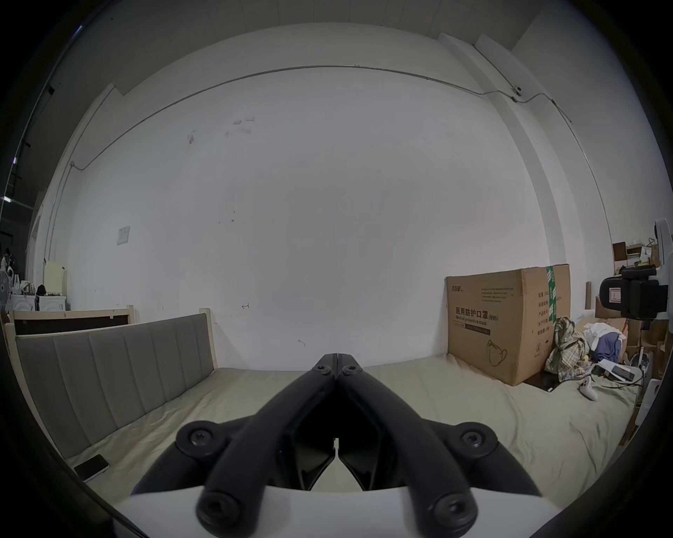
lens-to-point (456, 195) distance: 1219 millimeters
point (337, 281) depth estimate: 1144 millimeters
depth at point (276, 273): 1137 millimeters
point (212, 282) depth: 1118 millimeters
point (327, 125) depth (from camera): 1243 millimeters
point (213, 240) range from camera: 1142 millimeters
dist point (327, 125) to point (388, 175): 619 millimeters
